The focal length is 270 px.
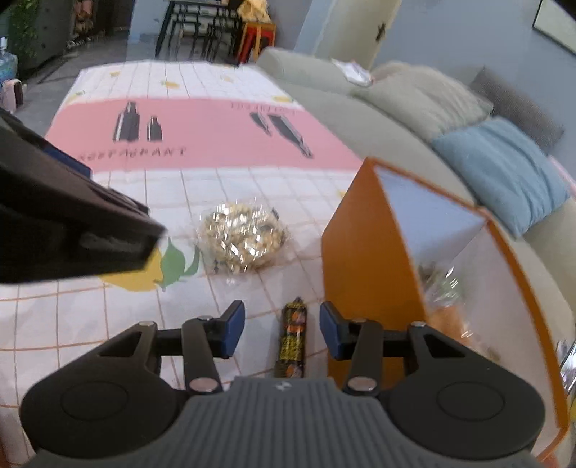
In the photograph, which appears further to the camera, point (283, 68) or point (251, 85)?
point (283, 68)

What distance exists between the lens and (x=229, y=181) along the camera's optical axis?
339mm

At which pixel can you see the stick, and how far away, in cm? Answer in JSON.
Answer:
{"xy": [292, 338], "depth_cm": 19.9}

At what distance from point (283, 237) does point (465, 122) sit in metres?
0.958

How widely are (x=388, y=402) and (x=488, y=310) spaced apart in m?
0.315

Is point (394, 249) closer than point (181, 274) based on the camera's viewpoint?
Yes

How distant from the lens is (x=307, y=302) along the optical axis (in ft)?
0.823

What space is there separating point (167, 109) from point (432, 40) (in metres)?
1.519

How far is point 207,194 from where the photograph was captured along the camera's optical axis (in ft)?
1.017

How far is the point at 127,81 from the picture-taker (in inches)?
19.90

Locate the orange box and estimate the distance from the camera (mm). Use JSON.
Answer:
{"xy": [363, 252], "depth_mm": 209}

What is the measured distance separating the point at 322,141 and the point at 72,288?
0.507 meters

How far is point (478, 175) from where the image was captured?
0.636 m

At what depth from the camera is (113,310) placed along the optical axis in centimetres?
18.2

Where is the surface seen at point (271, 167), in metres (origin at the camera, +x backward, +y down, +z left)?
(-0.392, -0.112, 0.019)

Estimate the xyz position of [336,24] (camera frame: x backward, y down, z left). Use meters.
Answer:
(-1.921, -2.100, -0.501)

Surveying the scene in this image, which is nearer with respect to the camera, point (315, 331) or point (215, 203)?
point (315, 331)

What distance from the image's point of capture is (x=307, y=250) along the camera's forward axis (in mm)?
297

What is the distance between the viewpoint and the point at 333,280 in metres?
0.254
